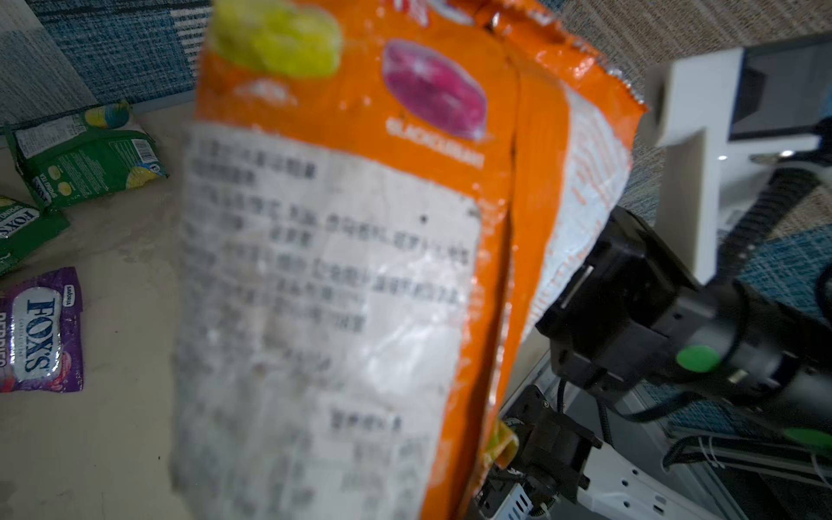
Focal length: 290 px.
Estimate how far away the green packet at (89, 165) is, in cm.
41.1
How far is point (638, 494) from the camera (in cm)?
30.8
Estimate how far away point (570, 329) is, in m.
0.151
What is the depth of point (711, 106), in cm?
11.1
